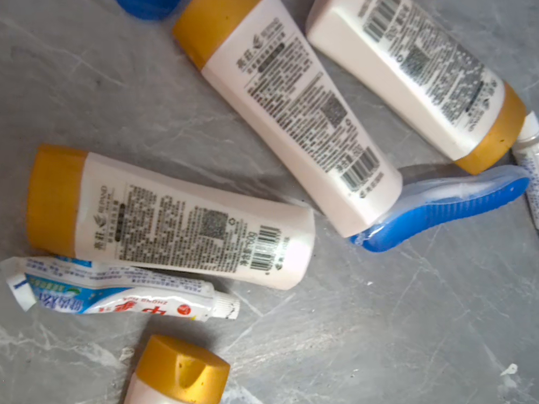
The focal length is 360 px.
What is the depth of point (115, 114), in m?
0.16
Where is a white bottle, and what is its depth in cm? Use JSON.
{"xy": [236, 30], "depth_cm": 14.2}
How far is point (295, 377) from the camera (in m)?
0.20
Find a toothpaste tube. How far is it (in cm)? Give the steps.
Location: (75, 286)
Edges: (6, 281), (227, 294)
Size in pixels = √((227 − 6)² + (294 − 281)²) = 221 px
True size ≈ 9.4 cm
Depth = focal length × true size / size in pixels = 360 × 9.4 / 221 = 15.3 cm
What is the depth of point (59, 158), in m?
0.14
